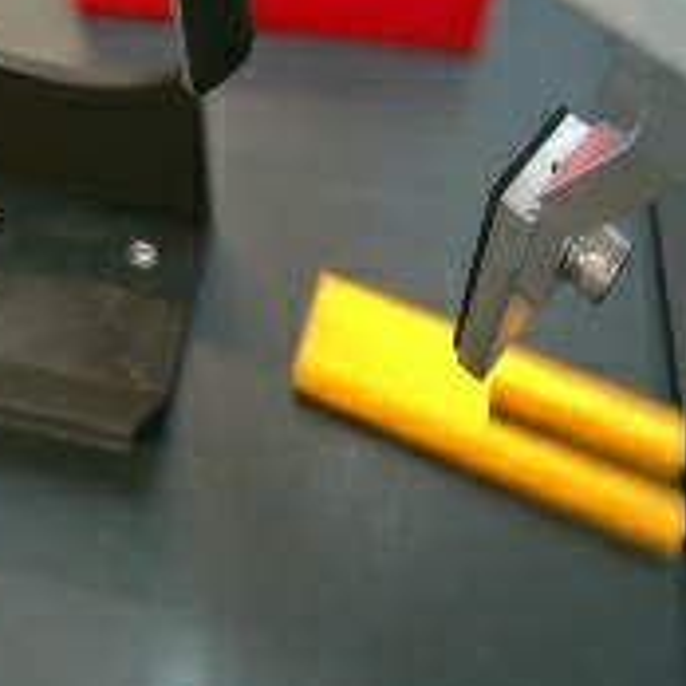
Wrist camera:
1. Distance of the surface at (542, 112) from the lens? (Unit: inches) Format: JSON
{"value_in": 13.1}
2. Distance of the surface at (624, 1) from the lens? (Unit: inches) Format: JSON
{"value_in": 2.6}
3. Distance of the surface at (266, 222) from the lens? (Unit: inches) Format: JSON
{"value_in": 11.3}
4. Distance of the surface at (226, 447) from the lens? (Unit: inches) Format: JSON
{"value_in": 9.5}
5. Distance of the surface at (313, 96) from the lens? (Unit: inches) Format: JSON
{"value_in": 12.7}
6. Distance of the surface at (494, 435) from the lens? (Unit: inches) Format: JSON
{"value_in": 9.4}
